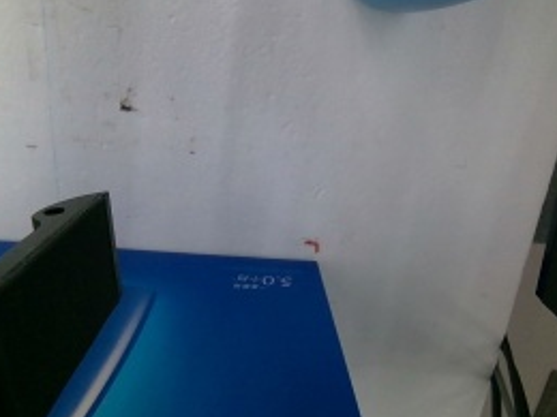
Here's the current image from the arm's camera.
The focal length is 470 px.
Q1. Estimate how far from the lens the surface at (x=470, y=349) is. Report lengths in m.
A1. That's 0.328 m.

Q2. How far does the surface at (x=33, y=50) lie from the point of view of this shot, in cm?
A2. The depth is 24.0 cm.

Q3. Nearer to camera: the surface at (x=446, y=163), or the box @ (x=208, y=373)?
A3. Closer: the box @ (x=208, y=373)

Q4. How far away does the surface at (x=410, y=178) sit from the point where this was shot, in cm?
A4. I'd estimate 27.9 cm.

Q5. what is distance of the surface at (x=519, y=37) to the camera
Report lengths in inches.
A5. Approximately 10.0 in.

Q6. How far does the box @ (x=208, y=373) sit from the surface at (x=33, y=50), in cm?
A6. Roughly 18.5 cm.

